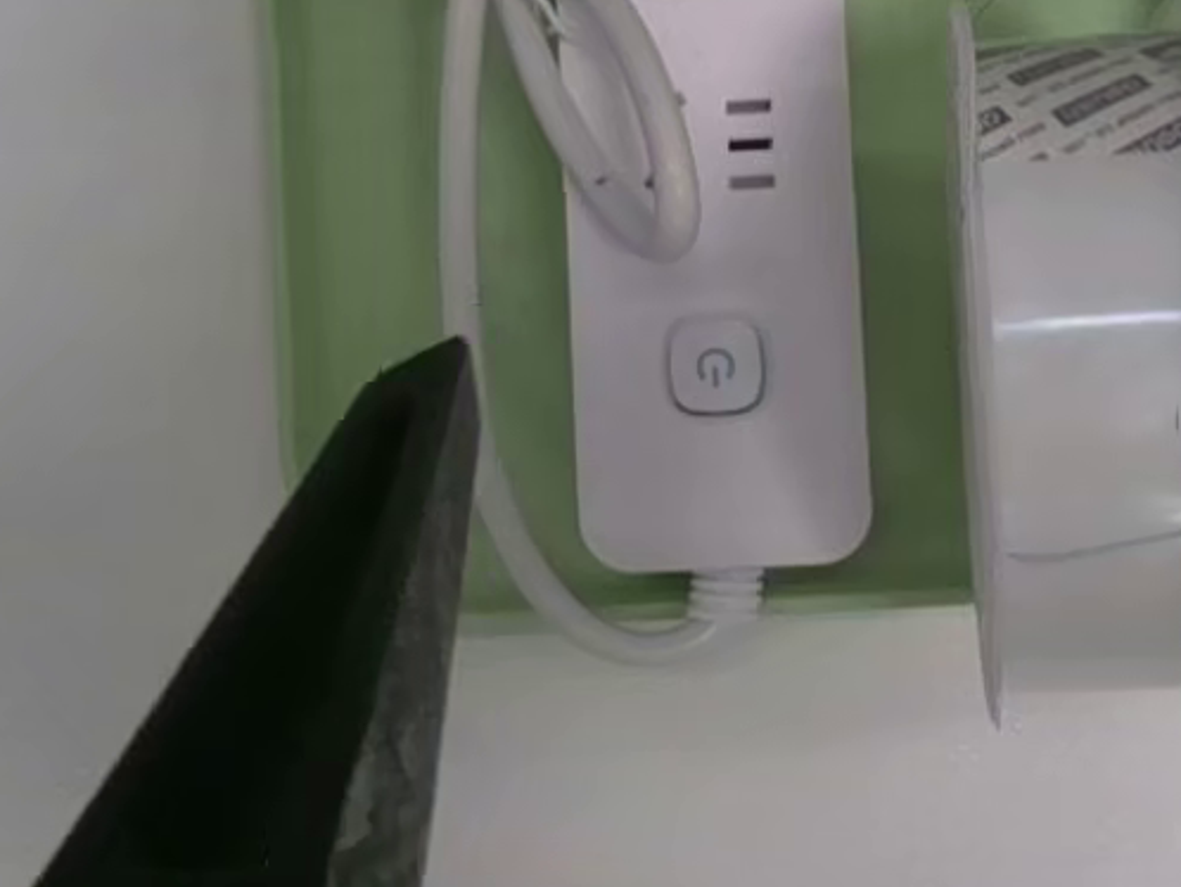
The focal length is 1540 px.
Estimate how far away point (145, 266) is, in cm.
30.1
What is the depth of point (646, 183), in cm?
24.9
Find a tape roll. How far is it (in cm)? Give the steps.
Position in the image: (1108, 126)
Opposite edges: (1105, 39), (1122, 693)
Apparent span = sqrt((1122 - 1105)^2 + (693 - 39)^2) = 654 px
Physical span ≈ 8.6 cm
Distance from the camera = focal length * physical span / apparent span = 1540 * 8.6 / 654 = 20.3 cm
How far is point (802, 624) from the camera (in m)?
0.284
